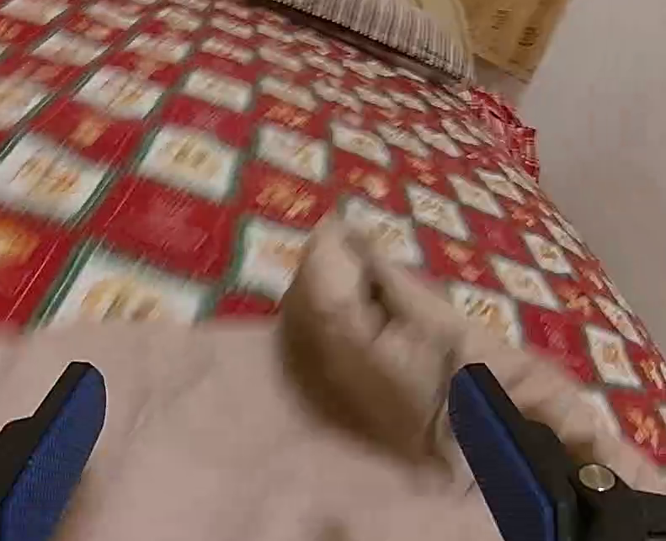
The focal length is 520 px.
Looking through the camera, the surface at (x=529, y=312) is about 47.6 centimeters away.
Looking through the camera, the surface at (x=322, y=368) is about 24.5 centimeters away.
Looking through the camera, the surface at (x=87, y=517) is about 14.3 centimeters away.
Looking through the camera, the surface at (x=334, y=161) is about 53.0 centimeters away.
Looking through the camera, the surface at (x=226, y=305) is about 29.2 centimeters away.
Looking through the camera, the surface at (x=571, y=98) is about 166.8 centimeters away.
